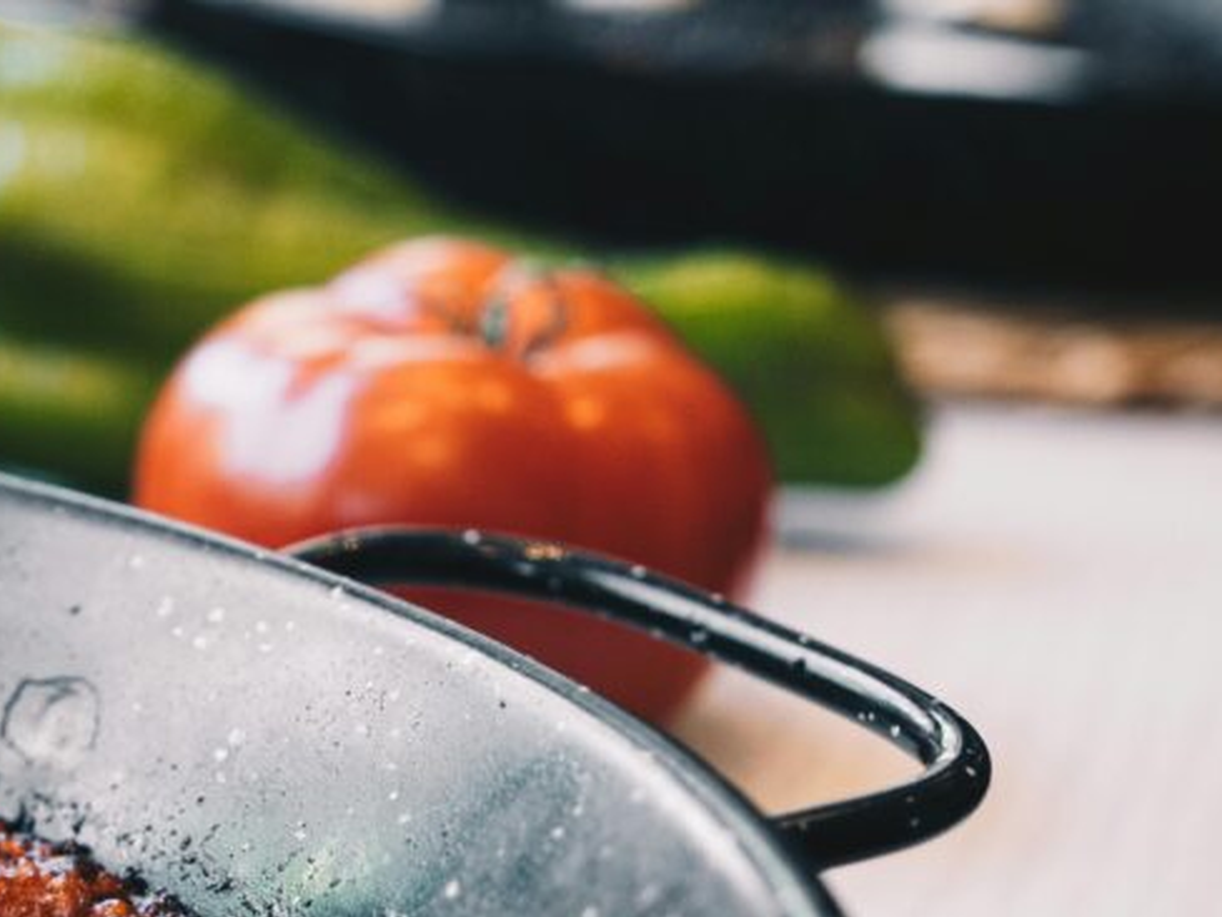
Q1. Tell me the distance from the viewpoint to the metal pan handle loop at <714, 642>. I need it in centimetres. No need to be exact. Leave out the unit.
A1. 38

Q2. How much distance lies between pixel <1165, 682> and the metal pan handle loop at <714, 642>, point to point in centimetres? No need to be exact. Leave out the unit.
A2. 23

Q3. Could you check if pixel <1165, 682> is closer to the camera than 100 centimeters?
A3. yes

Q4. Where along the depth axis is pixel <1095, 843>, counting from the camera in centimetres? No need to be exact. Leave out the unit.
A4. 53

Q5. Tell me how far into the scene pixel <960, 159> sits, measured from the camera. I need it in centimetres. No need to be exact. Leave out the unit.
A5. 74

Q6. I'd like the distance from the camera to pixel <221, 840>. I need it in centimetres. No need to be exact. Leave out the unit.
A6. 39

